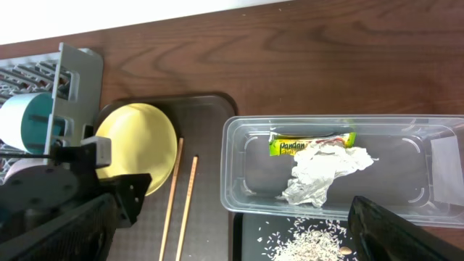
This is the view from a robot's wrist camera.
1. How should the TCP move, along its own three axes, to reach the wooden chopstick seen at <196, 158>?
6.6 cm left, 16.4 cm down, 31.1 cm forward.
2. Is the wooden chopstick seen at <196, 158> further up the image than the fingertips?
Yes.
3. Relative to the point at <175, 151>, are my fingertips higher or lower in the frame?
Lower.
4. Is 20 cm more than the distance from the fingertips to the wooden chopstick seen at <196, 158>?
No.
